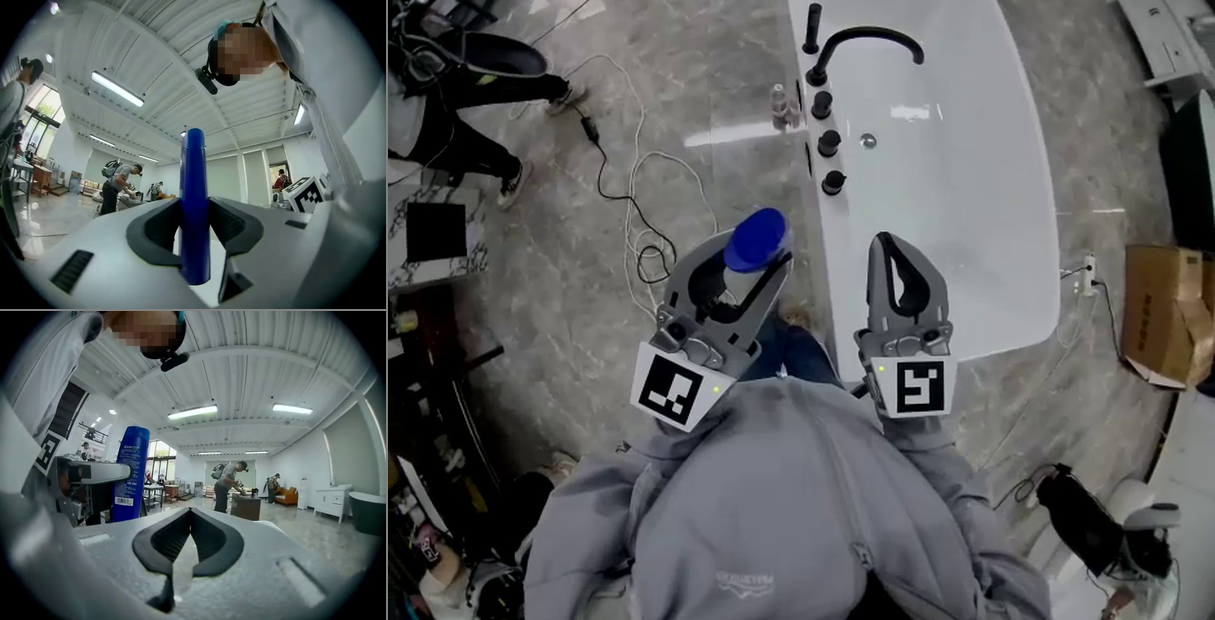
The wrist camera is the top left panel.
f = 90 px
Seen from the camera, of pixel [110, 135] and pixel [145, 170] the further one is pixel [145, 170].
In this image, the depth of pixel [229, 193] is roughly three hundred twenty-four centimetres.
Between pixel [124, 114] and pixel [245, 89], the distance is two hundred eighty-seven centimetres.
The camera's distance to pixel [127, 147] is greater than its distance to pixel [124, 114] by one hundred eighty-seven centimetres.
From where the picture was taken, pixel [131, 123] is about two hundred fifty centimetres away.
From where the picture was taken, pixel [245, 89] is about one hundred forty-four centimetres away.
